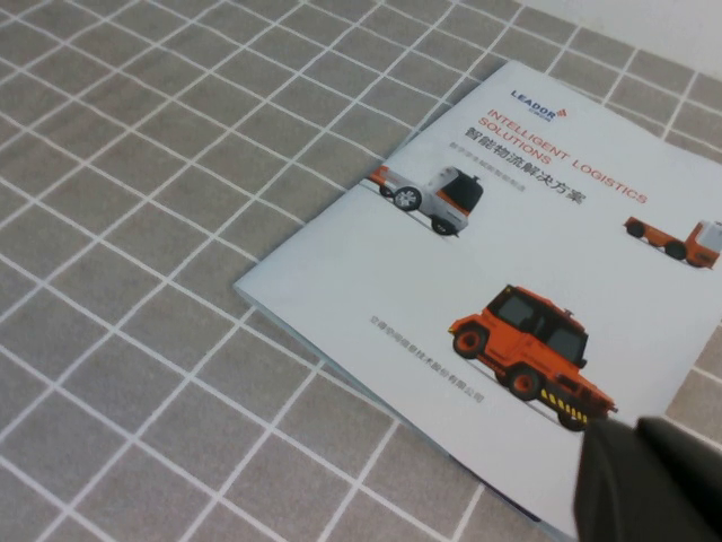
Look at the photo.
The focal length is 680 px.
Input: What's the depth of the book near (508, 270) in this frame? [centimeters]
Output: Roughly 40.3 cm.
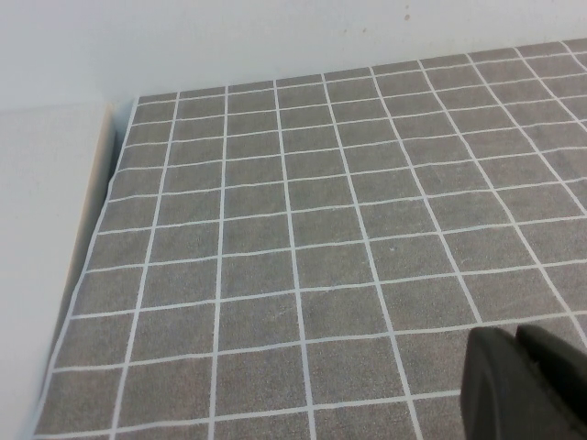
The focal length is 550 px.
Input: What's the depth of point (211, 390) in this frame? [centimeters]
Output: Roughly 29.9 cm.
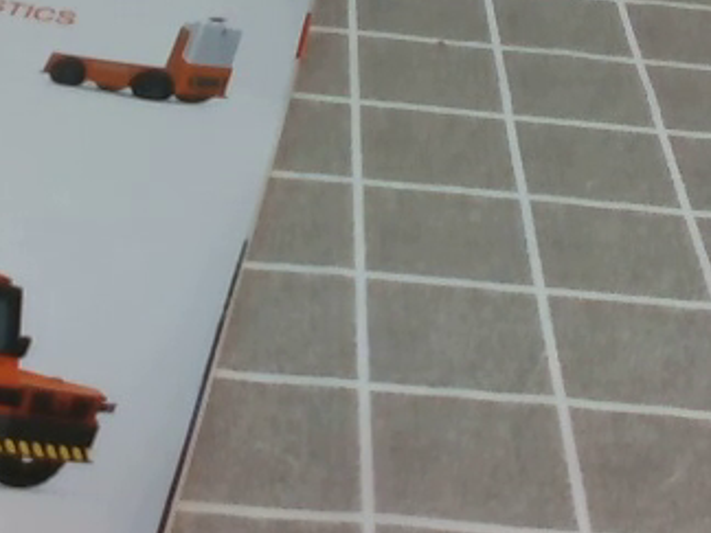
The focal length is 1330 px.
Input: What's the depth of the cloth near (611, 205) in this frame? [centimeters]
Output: Roughly 39.8 cm.
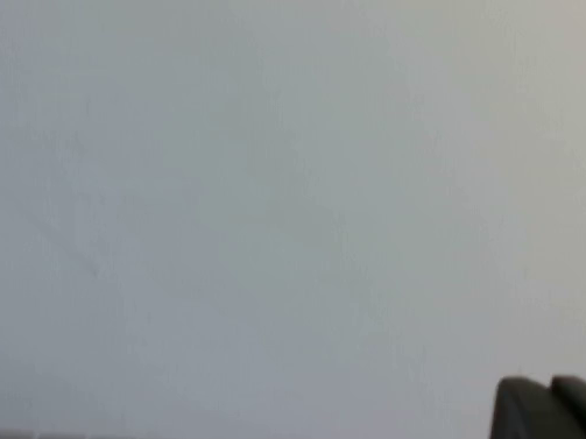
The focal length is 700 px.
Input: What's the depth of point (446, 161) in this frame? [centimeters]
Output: Roughly 57.1 cm.
